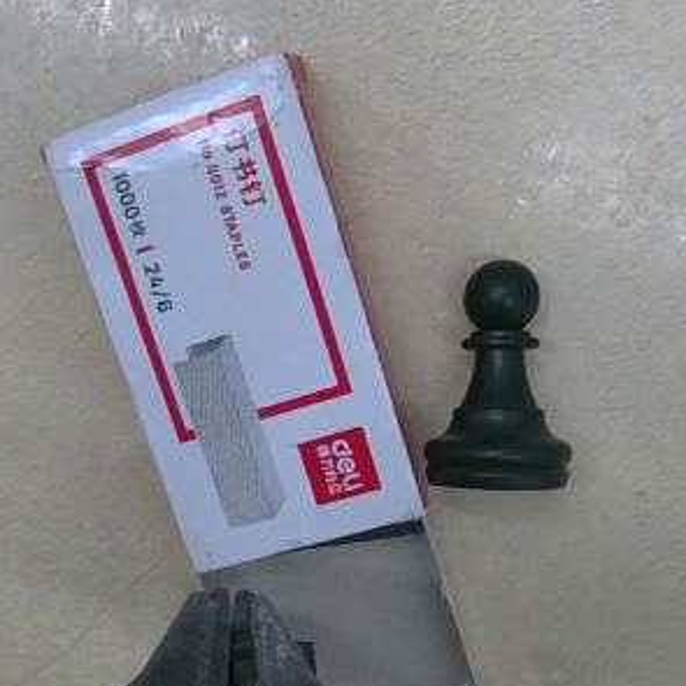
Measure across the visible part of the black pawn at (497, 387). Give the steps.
Real size ≈ 3.2 cm
Edge pixels: (497, 261), (497, 489)
Apparent size = 489 - 261 = 228 px
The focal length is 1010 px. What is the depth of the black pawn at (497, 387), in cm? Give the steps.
Depth = focal length · real size / apparent size = 1010 · 3.2 / 228 = 14.2 cm
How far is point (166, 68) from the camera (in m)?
0.150
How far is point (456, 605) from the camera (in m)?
0.167
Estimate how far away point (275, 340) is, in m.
0.144
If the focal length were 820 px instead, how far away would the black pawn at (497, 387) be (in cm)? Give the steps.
Depth = focal length · real size / apparent size = 820 · 3.2 / 228 = 11.5 cm
